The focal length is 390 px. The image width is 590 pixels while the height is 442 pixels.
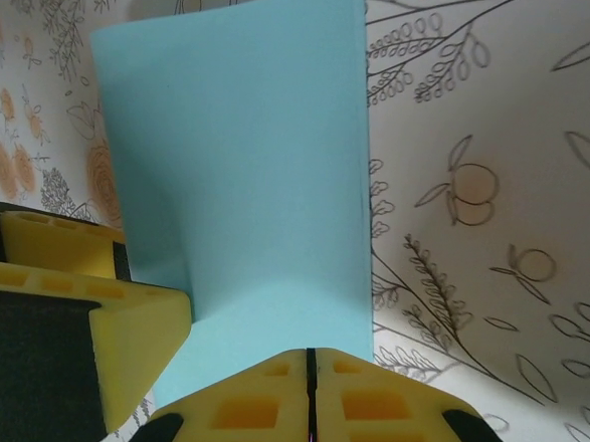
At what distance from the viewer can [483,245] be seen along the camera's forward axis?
3.27 inches

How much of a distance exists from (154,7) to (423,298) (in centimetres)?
12.6

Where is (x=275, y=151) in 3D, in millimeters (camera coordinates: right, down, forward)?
(-5, -20, 111)

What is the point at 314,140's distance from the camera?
0.103 metres

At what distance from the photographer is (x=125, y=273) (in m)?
0.165

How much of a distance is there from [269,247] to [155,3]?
91 millimetres

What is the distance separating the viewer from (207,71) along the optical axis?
11.8 cm

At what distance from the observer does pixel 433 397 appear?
0.066 metres

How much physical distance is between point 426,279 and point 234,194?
6.2 cm

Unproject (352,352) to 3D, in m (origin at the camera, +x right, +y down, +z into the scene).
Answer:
(0.017, 0.038, 0.113)

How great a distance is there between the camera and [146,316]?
0.366 ft

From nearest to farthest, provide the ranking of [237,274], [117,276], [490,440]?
[490,440] → [237,274] → [117,276]

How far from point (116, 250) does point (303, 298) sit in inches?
3.41

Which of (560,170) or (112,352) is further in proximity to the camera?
(112,352)

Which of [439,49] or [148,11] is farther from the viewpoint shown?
[148,11]

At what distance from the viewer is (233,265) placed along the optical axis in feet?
0.426

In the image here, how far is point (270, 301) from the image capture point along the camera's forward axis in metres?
0.126

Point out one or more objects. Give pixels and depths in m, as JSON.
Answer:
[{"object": "flowered desk", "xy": [485, 177], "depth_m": 0.080}, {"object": "thin light-blue paper sheet", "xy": [254, 177], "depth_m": 0.117}]
